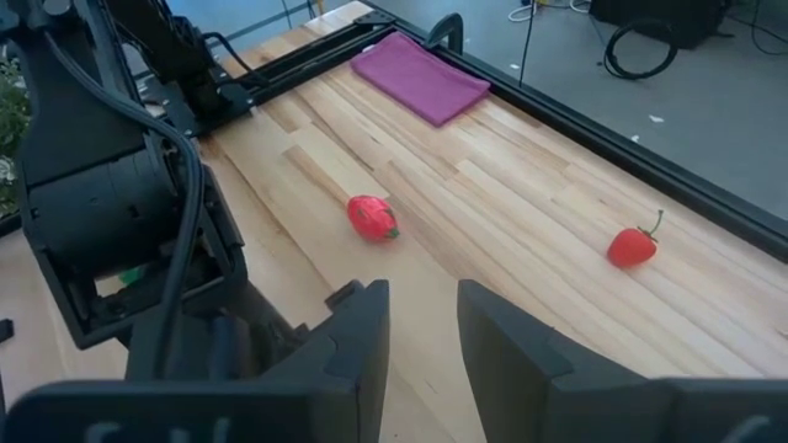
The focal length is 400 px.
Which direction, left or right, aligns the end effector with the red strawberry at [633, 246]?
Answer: Right.
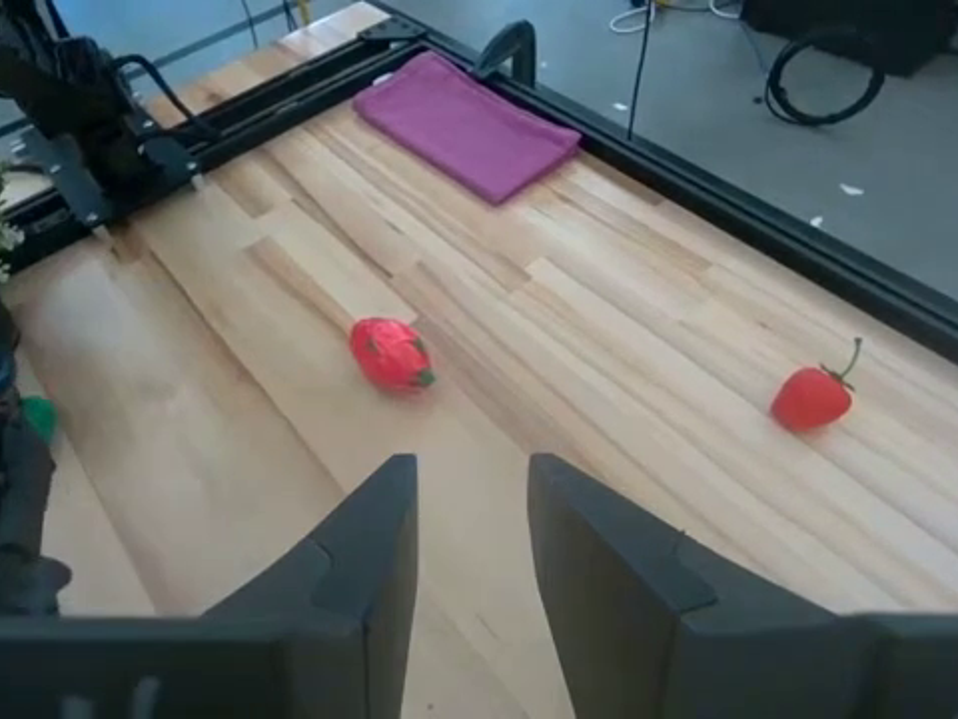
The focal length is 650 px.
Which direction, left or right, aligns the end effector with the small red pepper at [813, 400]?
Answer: Right.
